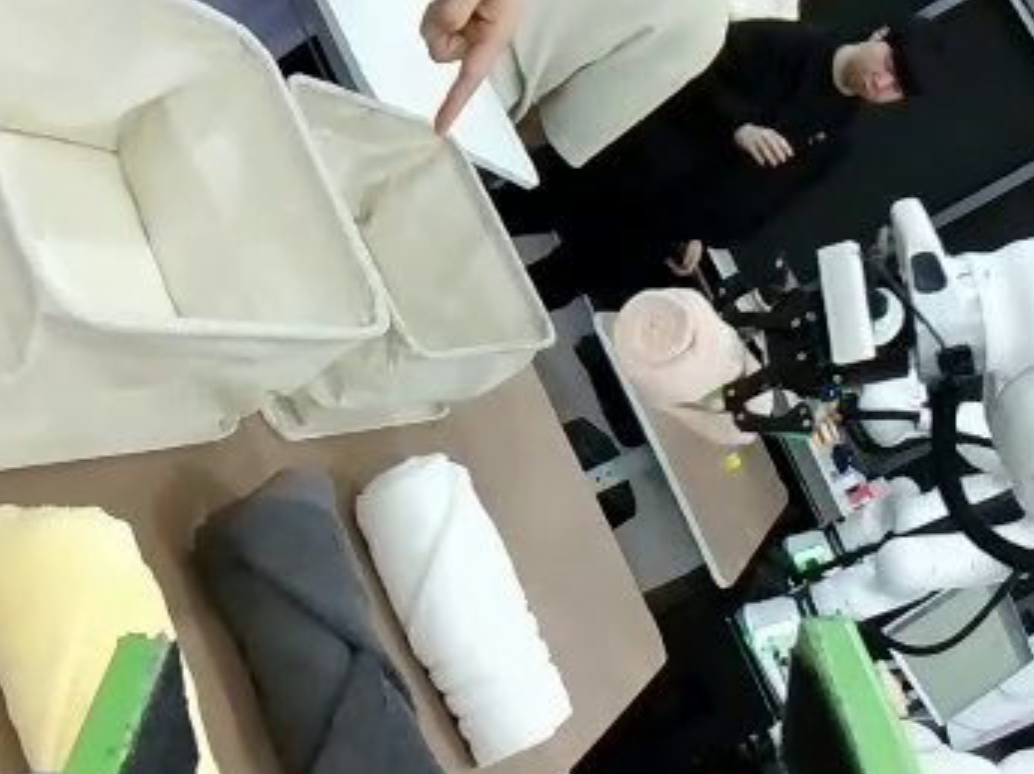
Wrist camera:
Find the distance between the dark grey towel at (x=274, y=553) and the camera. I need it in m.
About 0.534m from the camera.

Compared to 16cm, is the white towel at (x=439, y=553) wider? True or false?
false

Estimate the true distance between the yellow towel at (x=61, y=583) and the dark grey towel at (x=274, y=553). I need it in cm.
roughly 14.7cm

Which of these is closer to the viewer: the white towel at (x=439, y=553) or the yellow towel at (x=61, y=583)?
Looks like the yellow towel.

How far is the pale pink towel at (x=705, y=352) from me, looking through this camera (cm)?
Approximately 75.1cm.

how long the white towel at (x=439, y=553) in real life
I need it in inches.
It measures roughly 8.2in.

